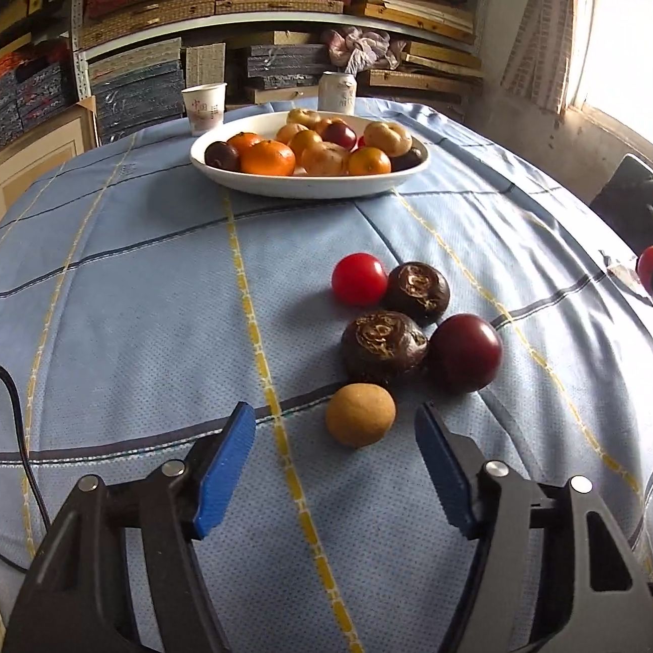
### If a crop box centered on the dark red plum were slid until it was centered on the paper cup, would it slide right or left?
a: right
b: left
b: left

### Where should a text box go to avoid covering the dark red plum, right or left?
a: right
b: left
b: left

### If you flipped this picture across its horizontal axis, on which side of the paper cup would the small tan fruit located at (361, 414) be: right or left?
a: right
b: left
a: right

